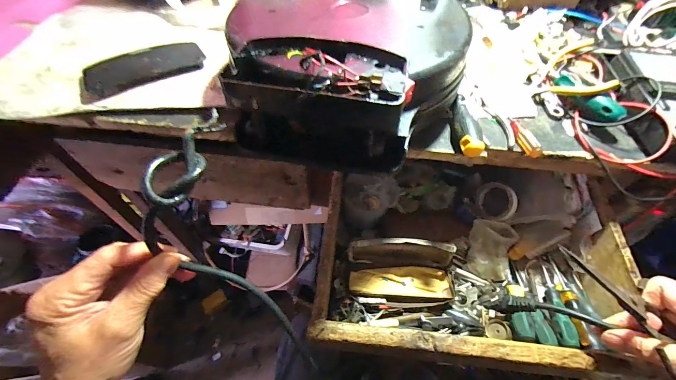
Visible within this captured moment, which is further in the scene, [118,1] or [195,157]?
[118,1]

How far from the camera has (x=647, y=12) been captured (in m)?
0.445

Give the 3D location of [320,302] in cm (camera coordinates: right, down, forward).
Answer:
(-2.0, 13.1, 34.2)

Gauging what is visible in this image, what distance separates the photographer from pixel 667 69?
420mm

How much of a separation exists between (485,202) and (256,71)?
40.7cm

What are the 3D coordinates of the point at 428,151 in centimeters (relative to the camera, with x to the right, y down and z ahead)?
(11.1, -4.7, 35.8)

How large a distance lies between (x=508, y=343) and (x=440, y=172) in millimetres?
273

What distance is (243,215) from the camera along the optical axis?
83.4 centimetres

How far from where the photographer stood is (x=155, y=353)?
886mm

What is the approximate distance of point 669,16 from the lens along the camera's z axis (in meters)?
0.475

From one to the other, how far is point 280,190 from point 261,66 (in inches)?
9.60

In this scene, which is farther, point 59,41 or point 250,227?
point 250,227

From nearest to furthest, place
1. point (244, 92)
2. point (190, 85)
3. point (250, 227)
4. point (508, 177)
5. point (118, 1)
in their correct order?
1. point (244, 92)
2. point (190, 85)
3. point (508, 177)
4. point (118, 1)
5. point (250, 227)

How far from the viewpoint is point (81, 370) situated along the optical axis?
0.202 meters

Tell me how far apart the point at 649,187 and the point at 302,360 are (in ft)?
2.010

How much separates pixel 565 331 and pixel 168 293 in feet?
3.480

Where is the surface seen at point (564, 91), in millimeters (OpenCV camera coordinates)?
(307, -134, 396)

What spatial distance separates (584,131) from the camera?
37.9 cm

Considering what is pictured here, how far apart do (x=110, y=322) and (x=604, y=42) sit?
0.745 meters

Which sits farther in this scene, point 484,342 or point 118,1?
point 118,1

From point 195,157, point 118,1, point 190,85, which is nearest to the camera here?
point 195,157

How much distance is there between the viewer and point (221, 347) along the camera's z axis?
949 mm

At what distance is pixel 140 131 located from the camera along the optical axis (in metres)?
0.394
